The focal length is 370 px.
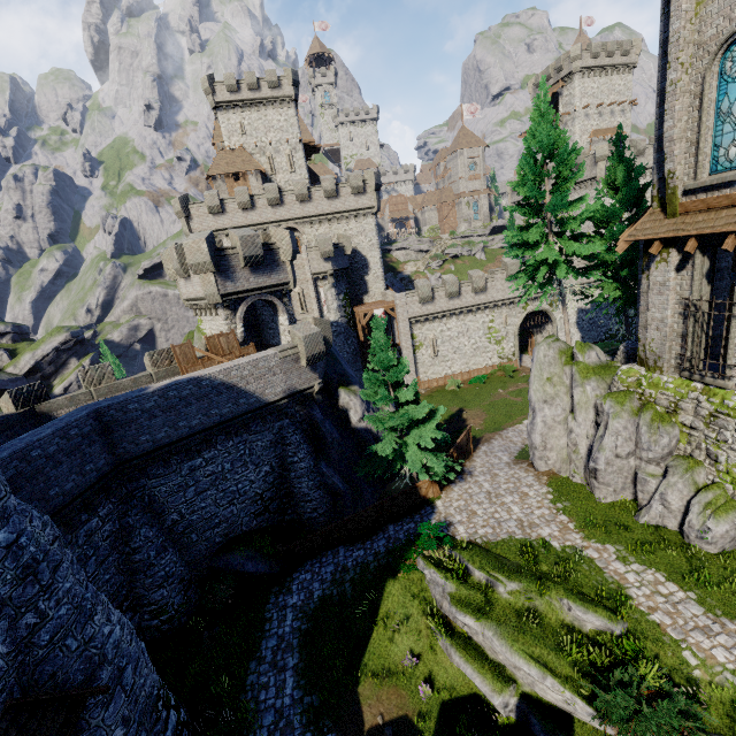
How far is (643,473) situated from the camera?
15.2 metres

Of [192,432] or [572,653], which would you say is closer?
[572,653]

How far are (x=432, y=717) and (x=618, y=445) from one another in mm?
12413

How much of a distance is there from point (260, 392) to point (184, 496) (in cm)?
611

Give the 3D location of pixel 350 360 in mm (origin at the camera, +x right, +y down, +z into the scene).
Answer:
(-2013, -844, 41562)

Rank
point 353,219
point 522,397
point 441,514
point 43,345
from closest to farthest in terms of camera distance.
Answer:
1. point 441,514
2. point 522,397
3. point 353,219
4. point 43,345

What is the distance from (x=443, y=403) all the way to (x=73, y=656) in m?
31.2

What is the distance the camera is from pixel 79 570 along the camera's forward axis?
1061cm

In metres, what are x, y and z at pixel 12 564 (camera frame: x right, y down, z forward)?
(-8.55, 4.71, 8.84)

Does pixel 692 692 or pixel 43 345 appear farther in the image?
pixel 43 345

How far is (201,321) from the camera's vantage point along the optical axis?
25312 mm

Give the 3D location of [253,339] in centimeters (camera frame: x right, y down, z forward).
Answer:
(-868, -214, 2792)

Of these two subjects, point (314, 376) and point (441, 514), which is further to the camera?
point (314, 376)

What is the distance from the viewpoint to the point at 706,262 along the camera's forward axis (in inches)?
527

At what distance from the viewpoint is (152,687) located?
11820mm

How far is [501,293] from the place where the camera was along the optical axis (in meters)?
40.0

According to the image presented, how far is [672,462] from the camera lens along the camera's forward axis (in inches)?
576

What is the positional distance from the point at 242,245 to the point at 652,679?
2448 centimetres

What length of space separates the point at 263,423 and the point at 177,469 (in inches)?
182

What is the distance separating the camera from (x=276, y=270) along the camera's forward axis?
936 inches

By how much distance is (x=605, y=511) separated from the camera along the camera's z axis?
15.8 m

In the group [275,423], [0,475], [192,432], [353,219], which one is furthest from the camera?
[353,219]

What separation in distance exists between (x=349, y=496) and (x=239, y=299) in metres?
13.8
